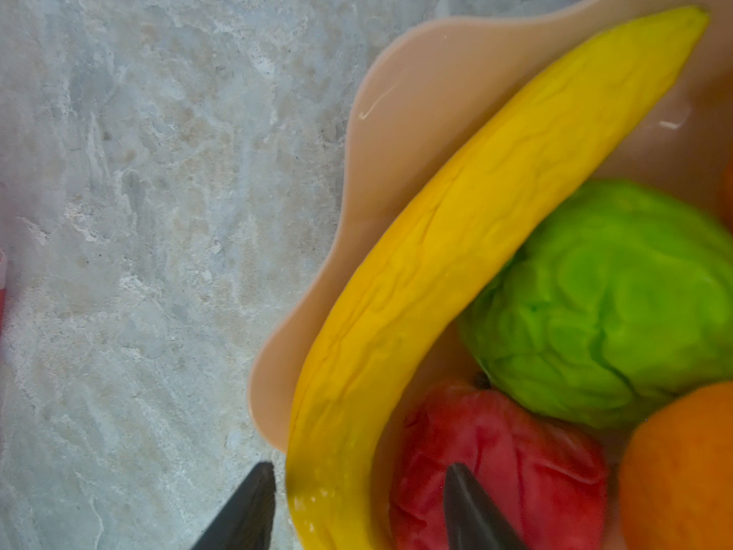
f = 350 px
distance camera to the banana located at 479,217: 7.7 cm.
greater camera distance (the point at 294,235, the point at 547,50): The point at 294,235.
measured depth of the point at 30,240: 21.2 cm.
